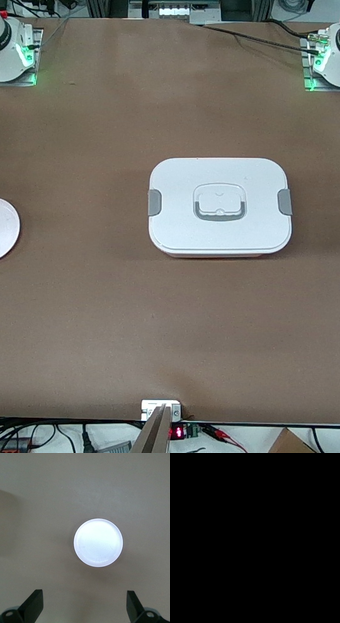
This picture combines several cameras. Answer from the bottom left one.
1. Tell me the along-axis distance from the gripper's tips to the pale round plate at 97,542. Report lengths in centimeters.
About 39.5 centimeters.
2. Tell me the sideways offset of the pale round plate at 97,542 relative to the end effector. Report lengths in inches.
It comes to 0.9 inches to the right.
